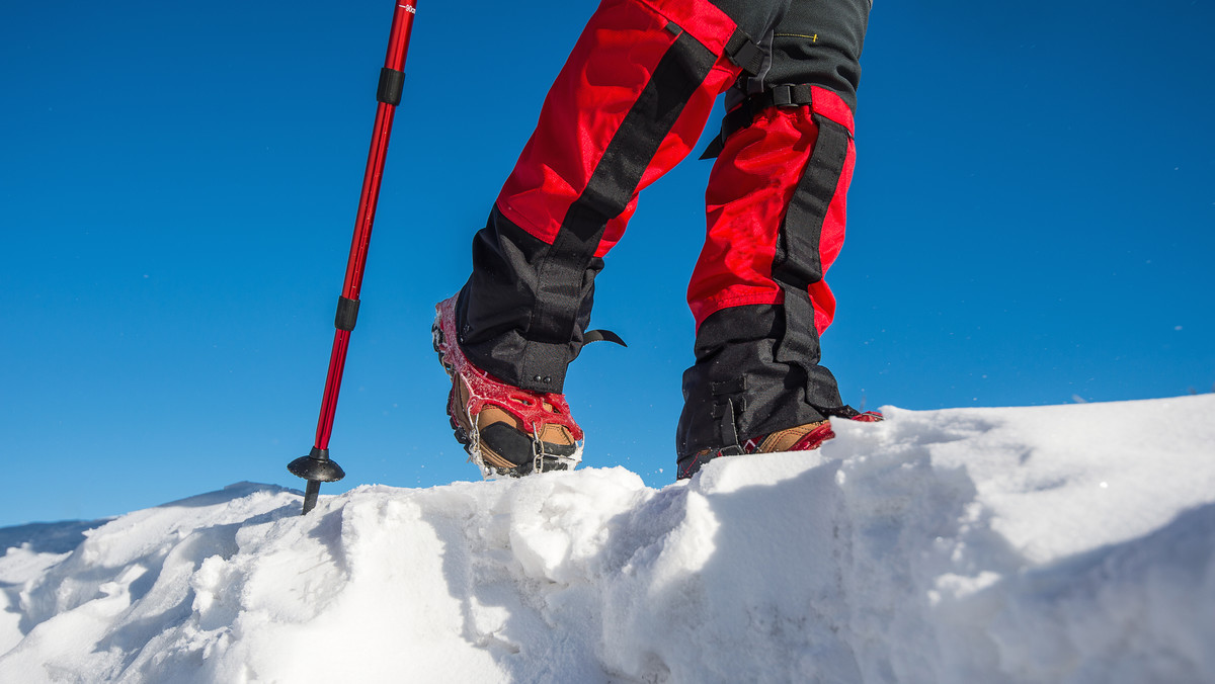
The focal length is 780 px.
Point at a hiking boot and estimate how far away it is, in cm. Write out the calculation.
Position in the image: (778, 440)
Endpoints: (678, 469), (880, 413)
Apparent size = √((880 - 678)² + (469 - 413)²) = 210 px
Physical size ≈ 21.2 cm
Depth = focal length · physical size / apparent size = 780 · 21.2 / 210 = 78.7 cm
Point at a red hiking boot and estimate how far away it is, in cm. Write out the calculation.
Position in the image: (503, 413)
Endpoints: (431, 328), (558, 469)
Apparent size = √((558 - 431)² + (469 - 328)²) = 190 px
Physical size ≈ 23.0 cm
Depth = focal length · physical size / apparent size = 780 · 23.0 / 190 = 94.4 cm
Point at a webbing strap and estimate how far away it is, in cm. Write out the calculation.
Position in the image: (605, 209)
Endpoints: (520, 385), (691, 36)
Apparent size = √((691 - 520)² + (385 - 36)²) = 389 px
Physical size ≈ 42.5 cm
Depth = focal length · physical size / apparent size = 780 · 42.5 / 389 = 85.2 cm
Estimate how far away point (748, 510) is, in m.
0.51
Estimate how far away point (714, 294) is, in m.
0.89
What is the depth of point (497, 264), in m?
0.91
